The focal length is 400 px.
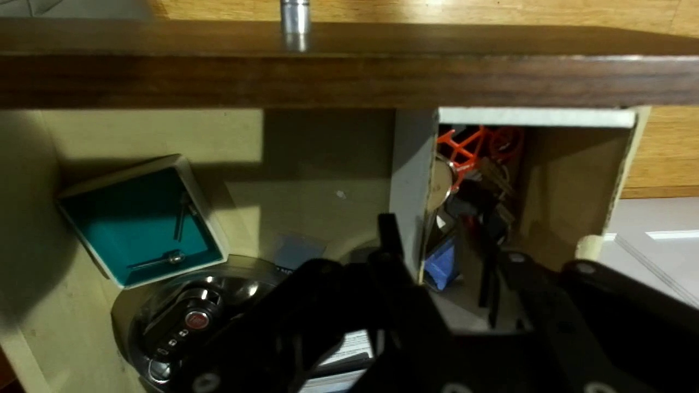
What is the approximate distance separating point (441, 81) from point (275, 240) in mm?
180

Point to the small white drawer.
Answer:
[538, 117]

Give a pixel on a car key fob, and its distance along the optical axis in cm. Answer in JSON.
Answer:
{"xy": [188, 322], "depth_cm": 26.6}

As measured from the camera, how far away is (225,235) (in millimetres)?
260

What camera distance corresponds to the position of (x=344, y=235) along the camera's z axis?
0.269 meters

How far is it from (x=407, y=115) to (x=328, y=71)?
0.096 m

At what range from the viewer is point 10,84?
0.104 meters

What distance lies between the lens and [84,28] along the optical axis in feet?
0.494

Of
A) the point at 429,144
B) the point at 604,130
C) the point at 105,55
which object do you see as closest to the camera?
the point at 105,55

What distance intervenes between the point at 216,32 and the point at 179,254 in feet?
0.511

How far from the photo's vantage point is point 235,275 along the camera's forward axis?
0.262m

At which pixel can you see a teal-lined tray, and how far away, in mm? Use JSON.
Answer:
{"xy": [142, 219], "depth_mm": 240}

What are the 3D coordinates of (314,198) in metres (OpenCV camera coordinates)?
(-0.024, 0.000, 0.255)

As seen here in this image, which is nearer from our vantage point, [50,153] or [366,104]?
[366,104]

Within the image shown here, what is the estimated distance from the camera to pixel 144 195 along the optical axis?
233 millimetres

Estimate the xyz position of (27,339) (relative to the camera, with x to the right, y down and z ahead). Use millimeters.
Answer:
(-162, 70, 200)

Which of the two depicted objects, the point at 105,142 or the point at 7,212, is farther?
the point at 105,142

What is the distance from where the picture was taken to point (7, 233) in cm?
18.8

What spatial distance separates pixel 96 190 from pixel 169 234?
0.046 metres

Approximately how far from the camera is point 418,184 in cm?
18.2
